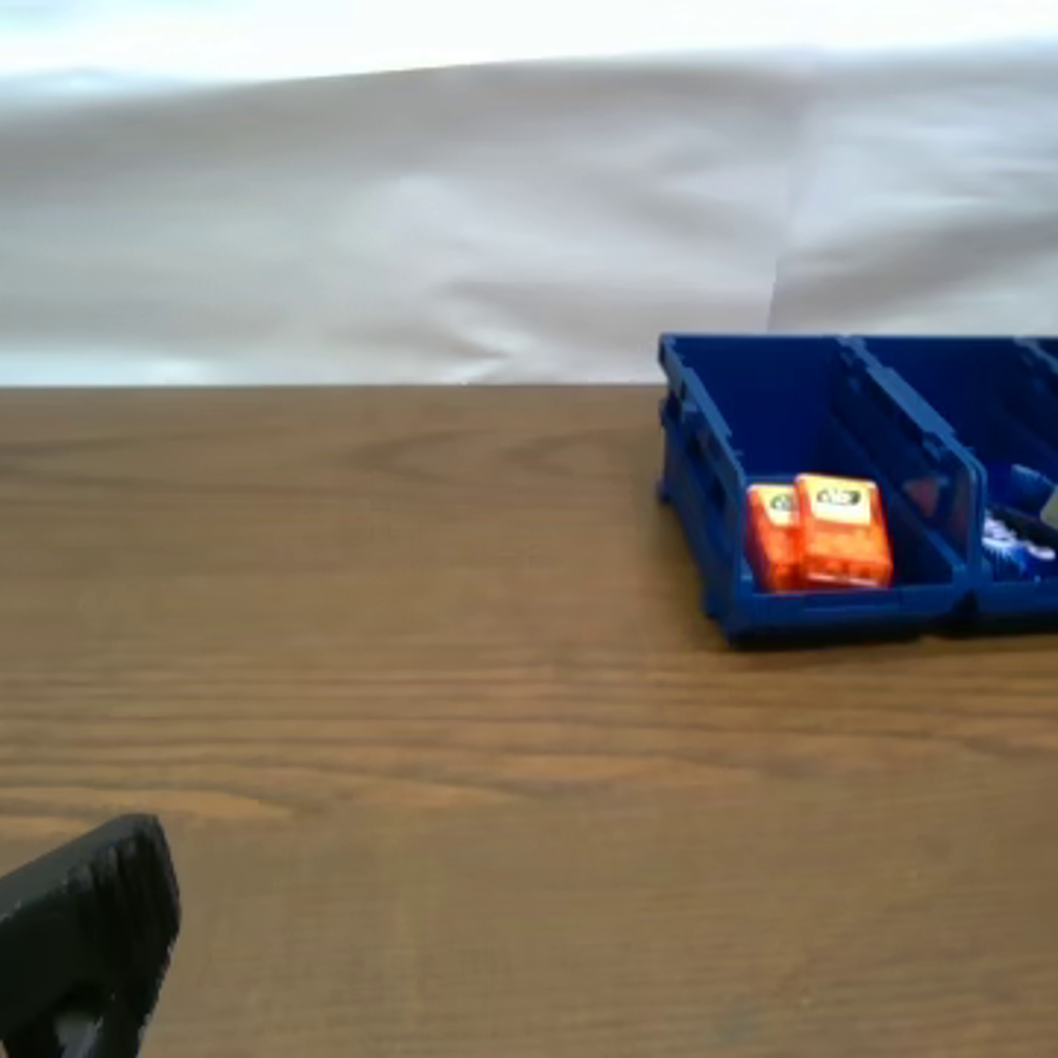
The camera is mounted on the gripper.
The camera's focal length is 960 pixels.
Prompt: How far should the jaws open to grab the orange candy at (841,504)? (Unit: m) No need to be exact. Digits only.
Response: 0.03

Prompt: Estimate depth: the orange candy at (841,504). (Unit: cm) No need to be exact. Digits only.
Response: 41

